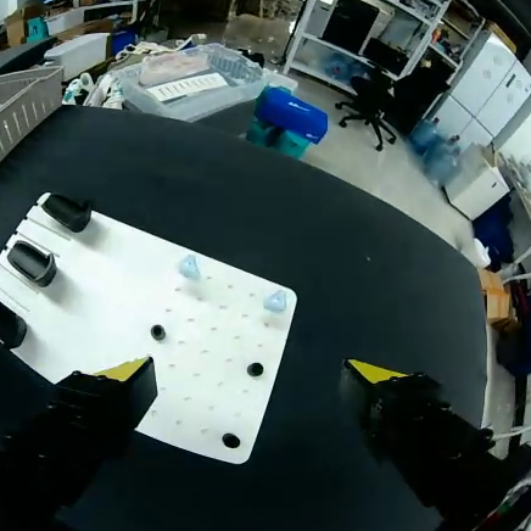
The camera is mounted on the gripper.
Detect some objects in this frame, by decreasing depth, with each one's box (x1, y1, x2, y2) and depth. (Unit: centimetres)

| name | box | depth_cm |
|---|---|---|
| black office chair | [335, 68, 396, 151] | 175.4 |
| clear plastic bin | [116, 44, 268, 122] | 60.3 |
| light blue plastic piece | [263, 290, 286, 313] | 18.8 |
| light blue plastic piece | [179, 255, 201, 280] | 18.2 |

